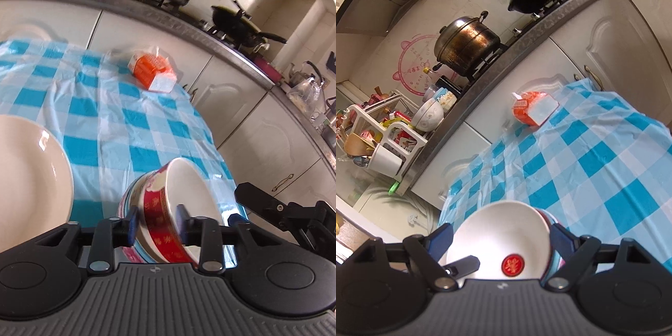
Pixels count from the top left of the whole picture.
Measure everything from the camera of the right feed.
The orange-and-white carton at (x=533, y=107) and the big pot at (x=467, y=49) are 15.5 in apart.
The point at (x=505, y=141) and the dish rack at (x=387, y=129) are 17.1 in apart.
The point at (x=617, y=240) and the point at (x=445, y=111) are 27.9 in apart.
